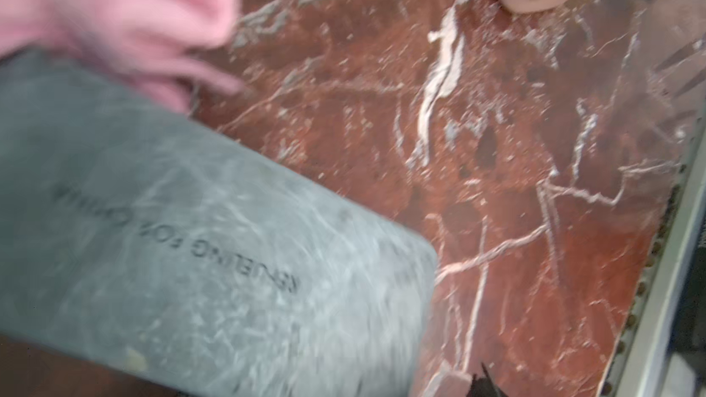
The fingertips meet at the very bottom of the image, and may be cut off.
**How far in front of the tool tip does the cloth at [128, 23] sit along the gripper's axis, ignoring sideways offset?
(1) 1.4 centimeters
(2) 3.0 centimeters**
2

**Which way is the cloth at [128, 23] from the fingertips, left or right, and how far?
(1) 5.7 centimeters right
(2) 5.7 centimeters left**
2

